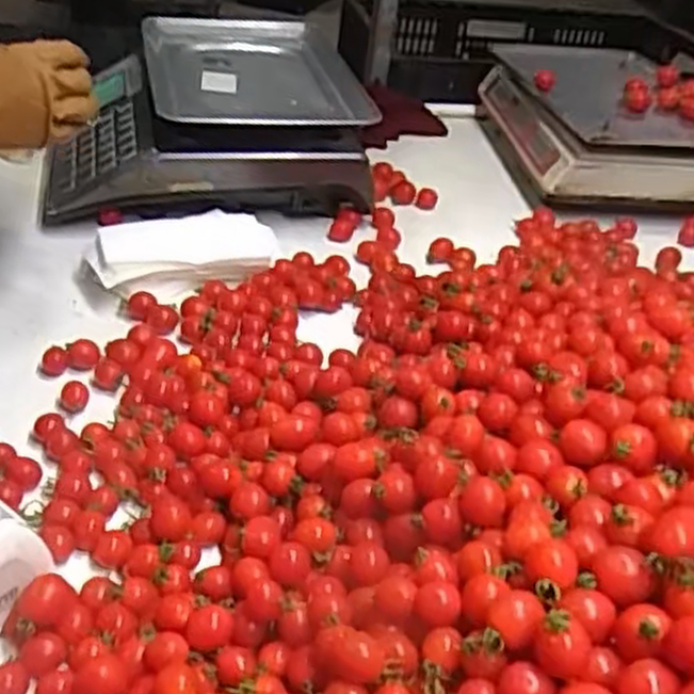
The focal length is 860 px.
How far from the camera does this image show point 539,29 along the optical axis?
62.47 inches

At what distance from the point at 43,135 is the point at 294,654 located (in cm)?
43.6

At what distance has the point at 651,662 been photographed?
0.393 m

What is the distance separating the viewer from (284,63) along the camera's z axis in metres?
1.078

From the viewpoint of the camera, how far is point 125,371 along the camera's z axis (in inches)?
27.67

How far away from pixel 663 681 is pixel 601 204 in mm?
748

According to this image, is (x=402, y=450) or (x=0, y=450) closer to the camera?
(x=402, y=450)

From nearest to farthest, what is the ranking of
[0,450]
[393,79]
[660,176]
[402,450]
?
[402,450] < [0,450] < [660,176] < [393,79]

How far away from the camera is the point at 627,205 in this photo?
104.2 centimetres

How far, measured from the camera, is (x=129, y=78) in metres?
1.073

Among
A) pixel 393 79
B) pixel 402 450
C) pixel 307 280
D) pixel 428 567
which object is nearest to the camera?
pixel 428 567

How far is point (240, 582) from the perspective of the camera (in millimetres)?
505

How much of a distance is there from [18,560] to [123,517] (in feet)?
0.361

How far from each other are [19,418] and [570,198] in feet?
2.235

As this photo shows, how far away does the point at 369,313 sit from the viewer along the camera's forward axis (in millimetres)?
798

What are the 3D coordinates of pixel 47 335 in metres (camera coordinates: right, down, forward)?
(-0.269, -0.011, 0.752)

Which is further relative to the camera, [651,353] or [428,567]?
[651,353]

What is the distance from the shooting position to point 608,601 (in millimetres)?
424

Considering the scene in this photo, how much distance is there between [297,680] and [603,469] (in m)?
0.212

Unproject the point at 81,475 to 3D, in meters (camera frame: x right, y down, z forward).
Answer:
(-0.190, 0.093, 0.603)

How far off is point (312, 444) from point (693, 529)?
251mm

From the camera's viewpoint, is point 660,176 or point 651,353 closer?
point 651,353

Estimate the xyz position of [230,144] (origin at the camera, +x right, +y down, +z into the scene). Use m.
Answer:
(-0.120, -0.208, 0.874)
